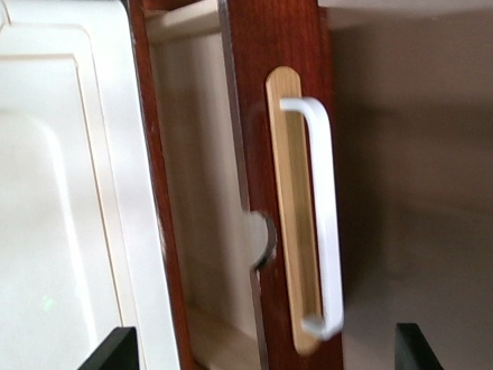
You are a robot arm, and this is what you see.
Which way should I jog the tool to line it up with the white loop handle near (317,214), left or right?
Right.
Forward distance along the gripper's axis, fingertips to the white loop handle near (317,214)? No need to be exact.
117mm.
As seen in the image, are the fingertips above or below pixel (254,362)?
Above.
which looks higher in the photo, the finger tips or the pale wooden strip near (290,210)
The pale wooden strip near (290,210).
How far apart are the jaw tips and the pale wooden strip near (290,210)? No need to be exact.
130mm.
